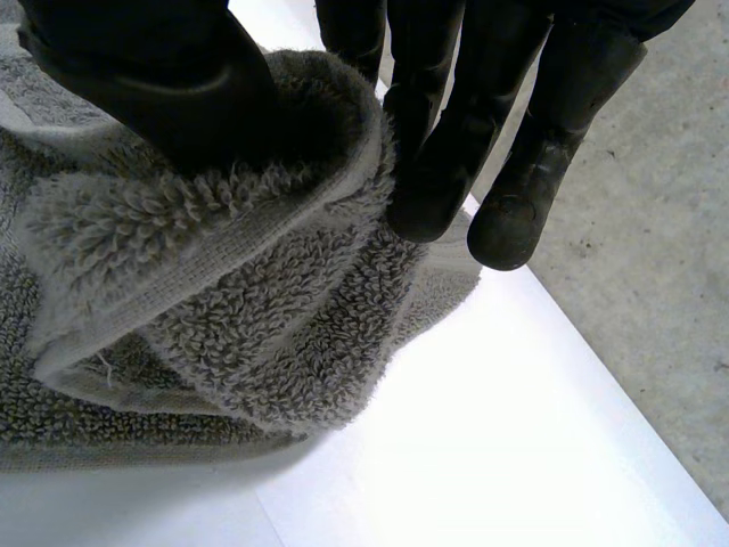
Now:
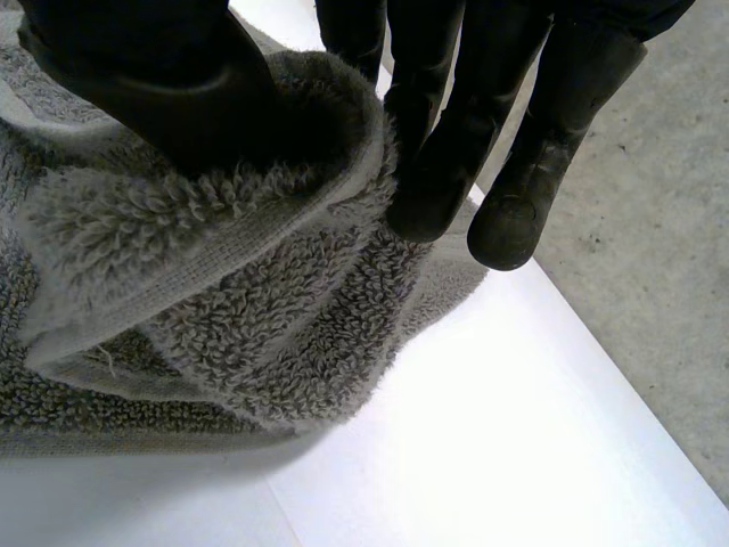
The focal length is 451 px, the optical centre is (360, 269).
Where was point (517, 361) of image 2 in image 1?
[508, 367]
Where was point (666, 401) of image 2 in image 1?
[657, 405]
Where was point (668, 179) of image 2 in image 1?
[656, 185]
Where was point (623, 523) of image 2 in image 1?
[612, 527]
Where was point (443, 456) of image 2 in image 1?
[432, 463]
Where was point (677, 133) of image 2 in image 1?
[664, 140]
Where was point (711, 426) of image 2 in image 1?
[701, 429]
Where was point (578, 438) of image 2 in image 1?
[568, 443]
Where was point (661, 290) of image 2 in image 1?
[651, 294]
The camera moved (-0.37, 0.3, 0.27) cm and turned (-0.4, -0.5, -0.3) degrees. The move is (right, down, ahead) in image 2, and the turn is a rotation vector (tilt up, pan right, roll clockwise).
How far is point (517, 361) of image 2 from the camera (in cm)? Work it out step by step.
In image 1: (508, 367)
Lens distortion: small
Corrected for the turn = (508, 367) rotated by (0.4, 0.5, 0.3) degrees = (512, 365)
Shift in x = 512 - 517 = -5 px, too small to triangulate
Depth by eye ≈ 35.7 cm
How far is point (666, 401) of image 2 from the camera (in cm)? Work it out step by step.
In image 1: (657, 405)
Lens distortion: small
Corrected for the turn = (657, 405) rotated by (0.4, 0.5, 0.3) degrees = (661, 404)
Shift in x = 661 - 666 = -5 px, too small to triangulate
Depth by eye ≈ 55.4 cm
